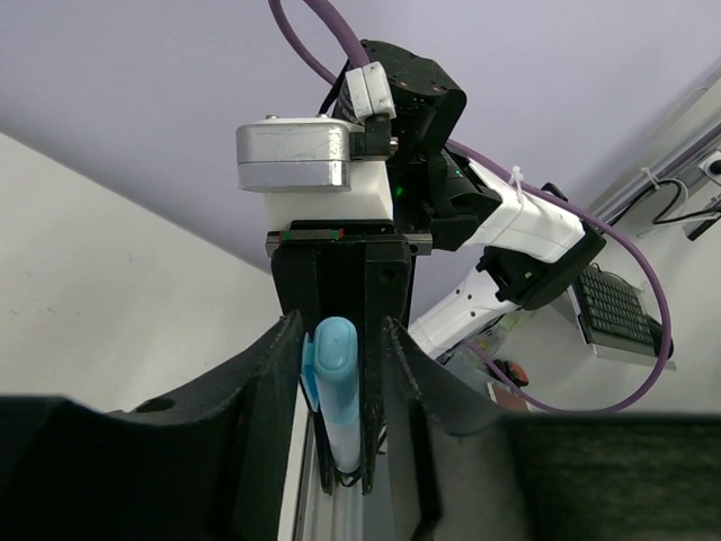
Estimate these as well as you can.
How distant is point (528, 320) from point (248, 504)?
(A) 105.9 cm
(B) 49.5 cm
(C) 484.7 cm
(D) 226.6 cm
A

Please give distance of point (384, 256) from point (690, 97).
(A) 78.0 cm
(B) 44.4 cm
A

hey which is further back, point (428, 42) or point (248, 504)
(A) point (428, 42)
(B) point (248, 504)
A

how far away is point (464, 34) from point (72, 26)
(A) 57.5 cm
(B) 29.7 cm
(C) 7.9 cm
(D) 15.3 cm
A

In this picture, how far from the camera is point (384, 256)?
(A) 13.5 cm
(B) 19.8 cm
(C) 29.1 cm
B

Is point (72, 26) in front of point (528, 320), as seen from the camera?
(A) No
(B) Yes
B

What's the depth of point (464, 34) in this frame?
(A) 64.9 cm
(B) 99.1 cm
A

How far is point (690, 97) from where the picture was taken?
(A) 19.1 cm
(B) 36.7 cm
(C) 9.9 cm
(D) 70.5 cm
D

